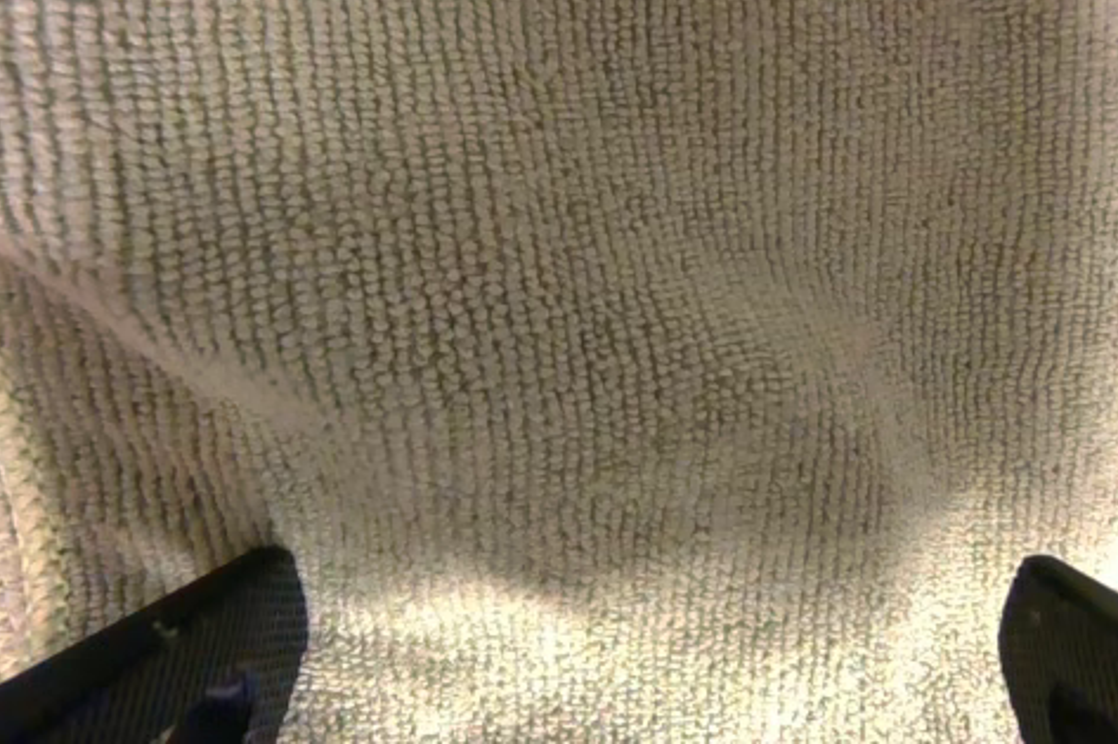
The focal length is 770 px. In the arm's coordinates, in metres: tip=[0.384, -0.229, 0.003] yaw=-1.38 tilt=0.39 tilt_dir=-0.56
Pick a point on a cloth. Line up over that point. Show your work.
Cloth: pixel (677, 268)
Spot straight below the gripper: (619, 559)
Offset right in the picture ~ 0.007 m
Offset up in the picture ~ 0.040 m
Picture right, in the arm's axes = (cos(yaw), sin(yaw)) = (cos(-1.38), sin(-1.38)) = (0.190, -0.982)
Picture up, in the arm's axes = (-sin(yaw), cos(yaw)) = (0.982, 0.190)
Move = offset right * picture right + offset up * picture up = 0.007 * (0.190, -0.982) + 0.040 * (0.982, 0.190) = (0.041, 0.001) m
New position = tip + move = (0.384, -0.229) + (0.041, 0.001) = (0.425, -0.228) m
Length of the move = sqrt(0.041**2 + 0.001**2) = 0.041 m
Lined up before moving (within 0.02 m)? 0.041 >= 0.02, so no
